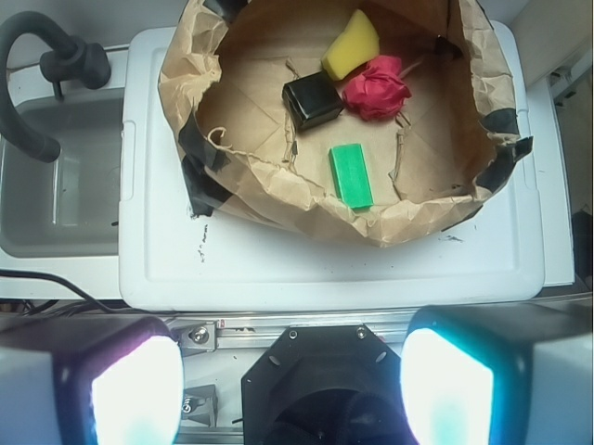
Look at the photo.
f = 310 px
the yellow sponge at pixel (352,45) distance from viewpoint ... 28 centimeters.
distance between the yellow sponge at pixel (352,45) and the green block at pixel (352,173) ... 12 centimeters.
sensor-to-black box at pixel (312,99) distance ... 28 centimeters.
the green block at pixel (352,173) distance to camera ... 28 centimeters.
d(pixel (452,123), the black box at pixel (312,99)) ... 14 centimeters.
